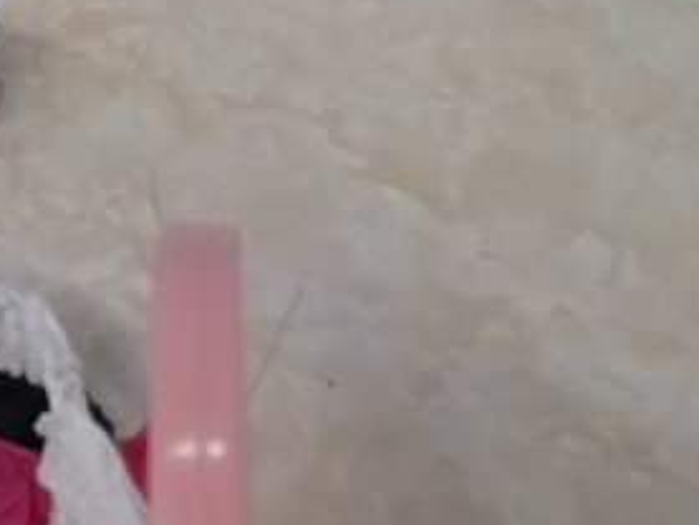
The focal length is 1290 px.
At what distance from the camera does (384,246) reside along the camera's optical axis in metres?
0.363

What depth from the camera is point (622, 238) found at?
384 millimetres

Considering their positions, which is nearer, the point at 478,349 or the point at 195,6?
the point at 478,349

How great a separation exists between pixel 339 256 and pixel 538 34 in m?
0.124

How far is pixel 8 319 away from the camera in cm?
26.8

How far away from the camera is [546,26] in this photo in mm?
434

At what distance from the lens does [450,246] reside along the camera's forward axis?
1.208ft

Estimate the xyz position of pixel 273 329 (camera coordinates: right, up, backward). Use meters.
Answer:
(-0.020, -0.018, -0.339)

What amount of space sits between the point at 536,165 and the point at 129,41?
0.427ft

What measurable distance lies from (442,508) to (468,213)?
9.6 cm

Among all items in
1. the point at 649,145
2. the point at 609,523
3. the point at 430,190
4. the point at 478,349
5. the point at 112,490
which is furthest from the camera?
the point at 649,145

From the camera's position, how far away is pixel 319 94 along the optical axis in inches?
15.48

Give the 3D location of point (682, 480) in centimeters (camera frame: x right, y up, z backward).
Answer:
(8.9, -5.7, -33.8)

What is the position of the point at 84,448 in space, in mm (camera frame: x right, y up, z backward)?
(-54, -38, -255)

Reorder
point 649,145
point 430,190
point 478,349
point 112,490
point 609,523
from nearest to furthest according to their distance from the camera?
point 112,490 < point 609,523 < point 478,349 < point 430,190 < point 649,145

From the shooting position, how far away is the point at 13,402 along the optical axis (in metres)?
0.278

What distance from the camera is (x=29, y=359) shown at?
0.274 metres

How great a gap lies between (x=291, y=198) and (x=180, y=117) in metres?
0.042

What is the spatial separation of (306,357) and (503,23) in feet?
0.508

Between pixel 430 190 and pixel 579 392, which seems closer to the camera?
pixel 579 392

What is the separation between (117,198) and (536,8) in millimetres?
168

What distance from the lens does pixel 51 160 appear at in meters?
0.357

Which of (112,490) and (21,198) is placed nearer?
(112,490)
